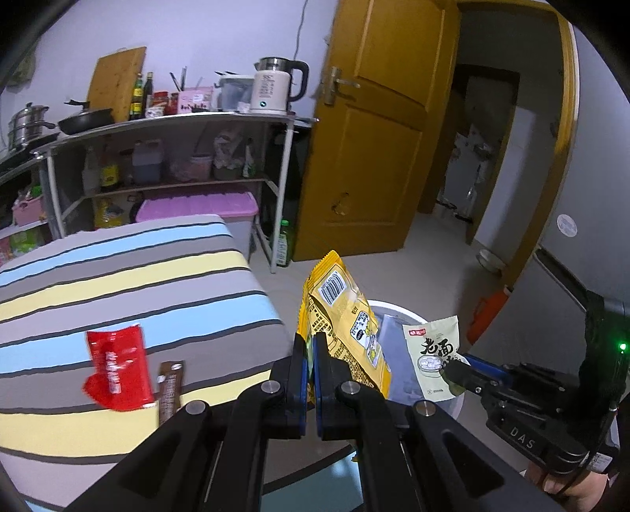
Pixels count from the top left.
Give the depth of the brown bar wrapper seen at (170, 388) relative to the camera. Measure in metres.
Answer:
Its depth is about 0.167 metres.
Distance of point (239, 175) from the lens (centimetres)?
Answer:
Approximately 107.7 centimetres.
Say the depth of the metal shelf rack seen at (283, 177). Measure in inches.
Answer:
About 35.0 inches from the camera.
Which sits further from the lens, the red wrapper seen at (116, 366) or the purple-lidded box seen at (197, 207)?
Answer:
The purple-lidded box, I'd say.
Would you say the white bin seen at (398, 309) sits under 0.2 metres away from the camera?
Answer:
Nope.
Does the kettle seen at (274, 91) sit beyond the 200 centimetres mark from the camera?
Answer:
Nope.
